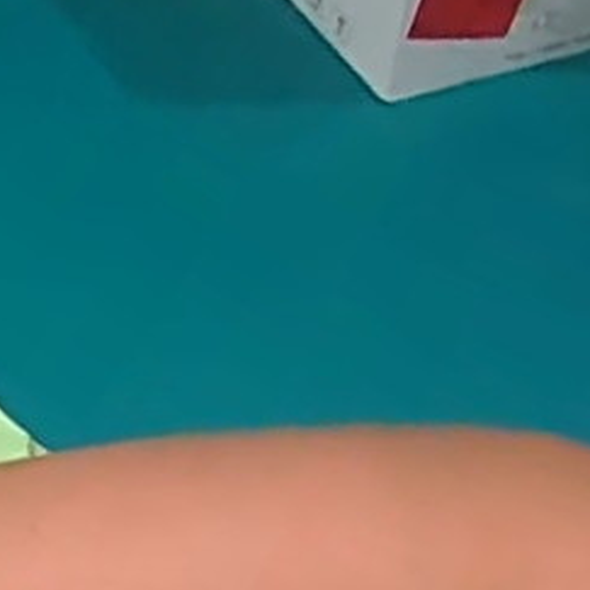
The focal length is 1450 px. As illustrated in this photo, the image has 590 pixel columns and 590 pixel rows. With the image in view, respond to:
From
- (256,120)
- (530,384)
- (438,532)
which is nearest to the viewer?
(438,532)

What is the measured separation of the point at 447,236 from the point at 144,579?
0.585 meters

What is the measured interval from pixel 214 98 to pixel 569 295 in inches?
10.37

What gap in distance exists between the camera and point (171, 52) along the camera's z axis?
0.866 metres

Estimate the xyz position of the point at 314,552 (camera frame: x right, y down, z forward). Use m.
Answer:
(0.005, 0.061, 0.345)

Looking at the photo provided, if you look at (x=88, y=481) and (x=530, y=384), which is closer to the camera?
(x=88, y=481)

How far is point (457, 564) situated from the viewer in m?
0.341

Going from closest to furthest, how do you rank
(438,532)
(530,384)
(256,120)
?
(438,532) < (256,120) < (530,384)

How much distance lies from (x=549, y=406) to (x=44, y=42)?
1.377 ft

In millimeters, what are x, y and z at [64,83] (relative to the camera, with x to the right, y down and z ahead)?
(-138, -126, 863)

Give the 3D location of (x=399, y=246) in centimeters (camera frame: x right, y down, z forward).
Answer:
(6.6, -3.1, 92.3)

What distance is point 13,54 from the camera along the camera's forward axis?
0.854 meters

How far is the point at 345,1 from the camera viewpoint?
0.833m

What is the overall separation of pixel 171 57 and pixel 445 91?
16.5cm

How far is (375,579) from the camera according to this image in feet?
1.125

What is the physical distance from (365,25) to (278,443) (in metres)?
0.492

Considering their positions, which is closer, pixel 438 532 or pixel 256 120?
pixel 438 532

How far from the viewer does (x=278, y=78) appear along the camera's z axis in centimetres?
85.8

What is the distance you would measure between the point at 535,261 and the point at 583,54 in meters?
0.136

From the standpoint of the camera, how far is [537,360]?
0.974 meters

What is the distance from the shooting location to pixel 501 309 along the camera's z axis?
945 millimetres

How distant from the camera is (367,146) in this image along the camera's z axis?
0.866m
